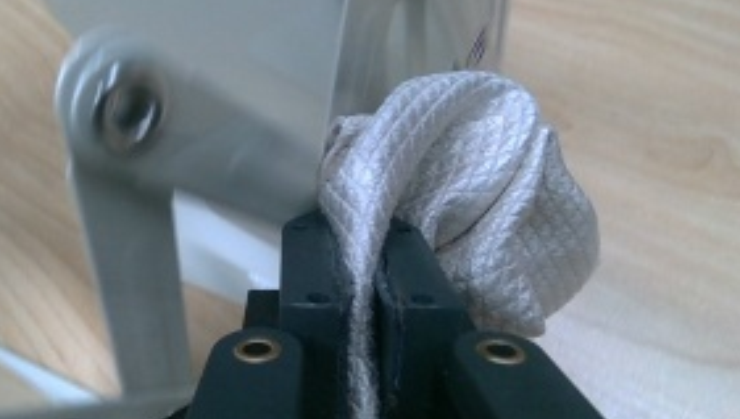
Operator: How far from the camera would you say the white cloth at (459, 175) is?
A. 17.0 centimetres
B. 7.9 centimetres
C. 11.6 centimetres
Robot: C
Operator: In this picture, how far from the camera is the point at (701, 243)?
A. 39.6 centimetres
B. 20.6 centimetres
Robot: B
Operator: Let me know the depth of the point at (1, 278).
A. 22.8 centimetres
B. 12.2 centimetres
C. 42.8 centimetres
Robot: A
Operator: Camera distance of the point at (288, 272)?
A. 12.8 centimetres
B. 5.8 centimetres
C. 3.9 centimetres
D. 8.6 centimetres
Robot: D
Operator: Say the depth of the point at (633, 109).
A. 24.1 centimetres
B. 12.6 centimetres
Robot: A
Operator: closer to camera: the point at (383, 185) or the point at (659, 214)?
A. the point at (383, 185)
B. the point at (659, 214)
Robot: A
Operator: From the camera, how far is the point at (628, 314)?
A. 12.1 centimetres
B. 19.4 centimetres
C. 31.1 centimetres
D. 50.0 centimetres
Robot: B
Operator: Estimate how far the point at (633, 109) lies from the white cloth at (459, 175) in the physical scene.
A. 23.7 centimetres
B. 6.6 centimetres
C. 15.5 centimetres
D. 10.1 centimetres
Robot: C
